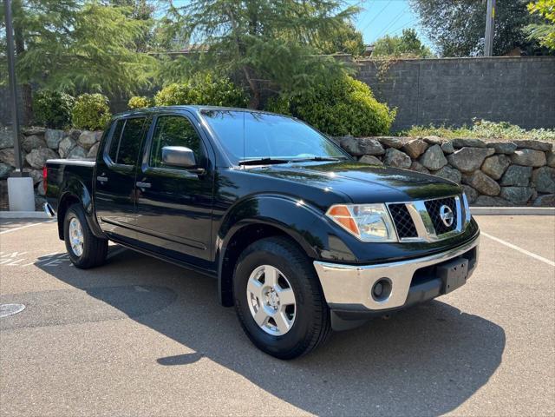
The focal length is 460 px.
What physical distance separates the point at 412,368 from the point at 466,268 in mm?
842

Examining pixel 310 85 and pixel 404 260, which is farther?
pixel 310 85

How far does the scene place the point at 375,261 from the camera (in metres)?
2.89

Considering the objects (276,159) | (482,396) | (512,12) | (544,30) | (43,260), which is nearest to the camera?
(482,396)

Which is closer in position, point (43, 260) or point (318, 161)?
point (318, 161)

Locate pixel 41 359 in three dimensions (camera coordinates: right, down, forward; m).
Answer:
(-1.71, 1.09, 3.35)

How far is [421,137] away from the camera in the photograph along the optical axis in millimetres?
11055

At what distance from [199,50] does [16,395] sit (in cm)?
949

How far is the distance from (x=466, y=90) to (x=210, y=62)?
7.79 m

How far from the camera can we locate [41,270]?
18.4 ft

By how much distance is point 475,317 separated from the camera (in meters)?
4.11

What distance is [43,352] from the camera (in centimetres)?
345

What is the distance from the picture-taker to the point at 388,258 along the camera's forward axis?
2914 mm

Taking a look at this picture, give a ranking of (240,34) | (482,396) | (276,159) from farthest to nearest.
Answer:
(240,34), (276,159), (482,396)

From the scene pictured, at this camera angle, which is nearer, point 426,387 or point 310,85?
point 426,387

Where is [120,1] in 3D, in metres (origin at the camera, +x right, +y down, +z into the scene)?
(-5.71, -7.50, 16.75)

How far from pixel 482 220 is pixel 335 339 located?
6.68 meters

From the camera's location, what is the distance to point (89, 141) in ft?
38.5

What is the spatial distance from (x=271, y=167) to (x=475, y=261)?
1785 mm

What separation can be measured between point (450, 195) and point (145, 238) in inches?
111

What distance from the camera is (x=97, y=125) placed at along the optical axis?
12023mm

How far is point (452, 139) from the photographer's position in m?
10.9

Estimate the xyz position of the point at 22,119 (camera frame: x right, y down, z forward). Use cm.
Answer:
(-741, -258, 1340)
